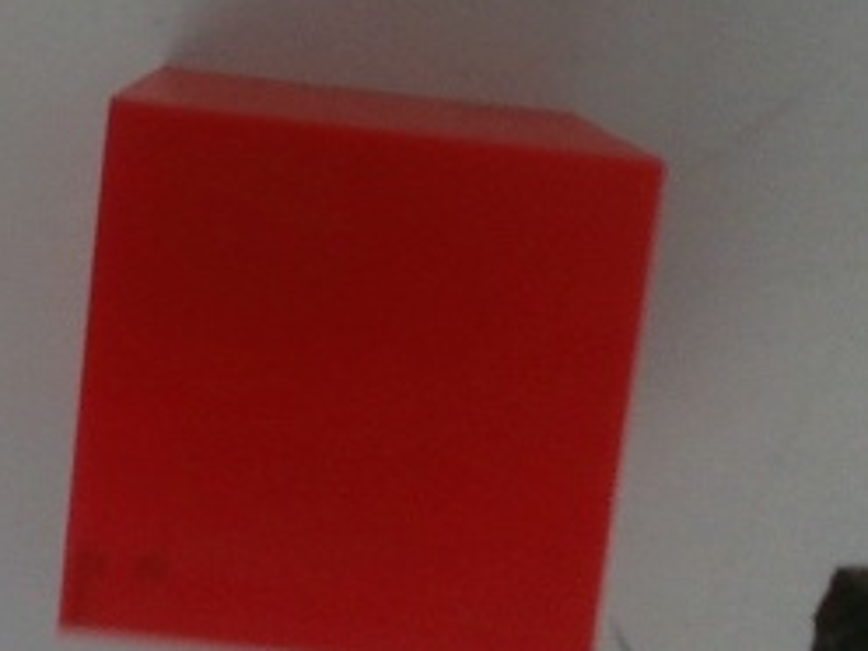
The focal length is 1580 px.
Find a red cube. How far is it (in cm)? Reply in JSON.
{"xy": [372, 250], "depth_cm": 13.8}
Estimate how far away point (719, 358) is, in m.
0.185
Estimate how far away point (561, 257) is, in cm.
13.8
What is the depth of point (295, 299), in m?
0.139
